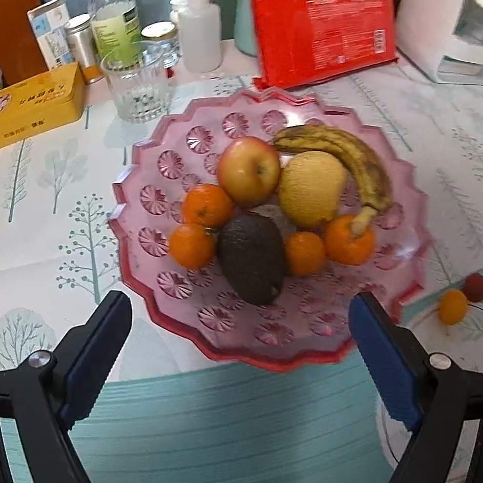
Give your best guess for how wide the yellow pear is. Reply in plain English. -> The yellow pear: about 5.7 cm.
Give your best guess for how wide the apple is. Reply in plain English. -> The apple: about 6.1 cm.
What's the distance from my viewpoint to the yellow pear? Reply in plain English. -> Roughly 26.2 cm.
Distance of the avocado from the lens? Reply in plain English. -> It's about 23.6 cm away.
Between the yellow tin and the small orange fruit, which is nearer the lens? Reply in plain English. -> The small orange fruit, I think.
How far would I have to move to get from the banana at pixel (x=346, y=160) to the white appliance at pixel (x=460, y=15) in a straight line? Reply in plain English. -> Straight line: 38.0 cm.
